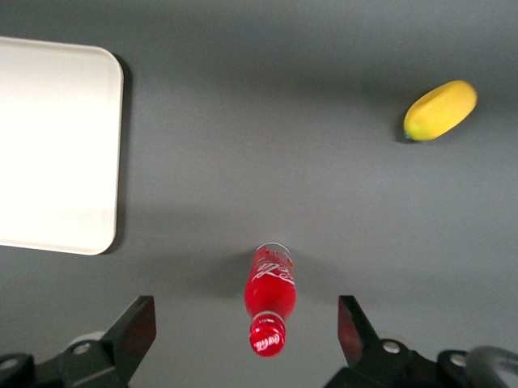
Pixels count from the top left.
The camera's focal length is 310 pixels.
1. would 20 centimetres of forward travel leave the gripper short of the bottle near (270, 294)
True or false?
False.
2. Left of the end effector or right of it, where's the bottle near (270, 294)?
Right.
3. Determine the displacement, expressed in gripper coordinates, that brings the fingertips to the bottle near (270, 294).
Right 1.6 centimetres; down 5.1 centimetres; forward 11.7 centimetres.
